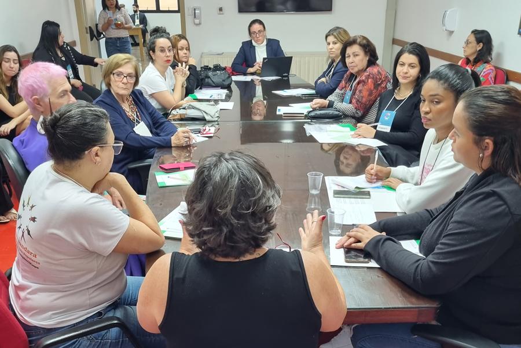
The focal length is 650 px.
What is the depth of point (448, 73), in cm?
290.5
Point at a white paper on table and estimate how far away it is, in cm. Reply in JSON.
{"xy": [372, 263], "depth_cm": 233.2}
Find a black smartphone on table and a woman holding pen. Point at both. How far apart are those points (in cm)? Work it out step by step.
Black smartphone on table: pixel (351, 194), depth ≈ 280.7 cm
Woman holding pen: pixel (433, 147), depth ≈ 292.0 cm
Gap in the image plane ≈ 43.4 cm
Depth gap = 292.0 - 280.7 = 11.3 cm
Straight-line distance = sqrt(gap in the image plane^2 + depth gap^2) = sqrt(43.4^2 + 11.3^2) = 44.8 cm
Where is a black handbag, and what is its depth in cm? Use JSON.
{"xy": [325, 113], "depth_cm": 409.2}
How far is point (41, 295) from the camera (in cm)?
228.3
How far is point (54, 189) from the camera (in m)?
2.257
